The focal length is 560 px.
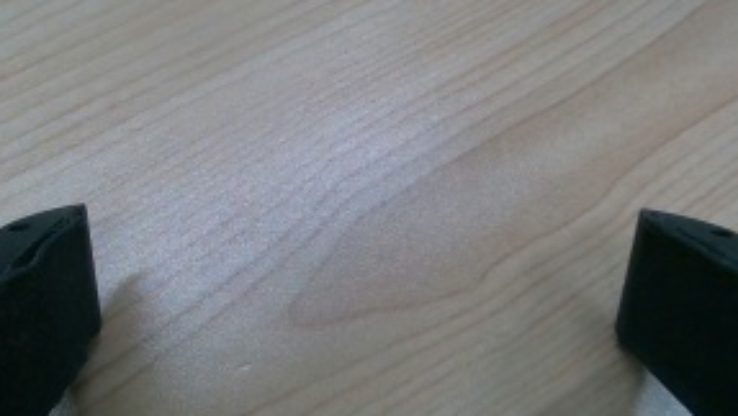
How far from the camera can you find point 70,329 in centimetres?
7.4

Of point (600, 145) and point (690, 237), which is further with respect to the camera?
point (600, 145)

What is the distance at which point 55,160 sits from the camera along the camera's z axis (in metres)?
0.10

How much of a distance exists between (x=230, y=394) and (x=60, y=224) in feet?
0.13

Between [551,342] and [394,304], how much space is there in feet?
0.09

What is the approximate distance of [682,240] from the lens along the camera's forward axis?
79mm

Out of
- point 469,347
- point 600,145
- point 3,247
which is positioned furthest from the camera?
point 600,145

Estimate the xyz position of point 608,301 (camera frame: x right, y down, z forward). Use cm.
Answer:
(4.3, 1.7, 10.7)

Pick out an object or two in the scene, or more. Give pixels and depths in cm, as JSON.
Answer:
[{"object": "light wooden table", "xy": [376, 83], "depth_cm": 12.2}]

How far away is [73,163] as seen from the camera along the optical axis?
4.16 inches

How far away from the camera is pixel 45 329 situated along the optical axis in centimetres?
6.8

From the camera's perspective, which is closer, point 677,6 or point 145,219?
point 145,219

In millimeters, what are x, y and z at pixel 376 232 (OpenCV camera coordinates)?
(1, 5, 107)

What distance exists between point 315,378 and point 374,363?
0.01 meters

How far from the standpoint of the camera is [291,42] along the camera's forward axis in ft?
0.41

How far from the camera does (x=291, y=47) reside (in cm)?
12.4

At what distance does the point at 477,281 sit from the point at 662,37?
7.8cm

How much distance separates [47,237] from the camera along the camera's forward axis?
0.07m
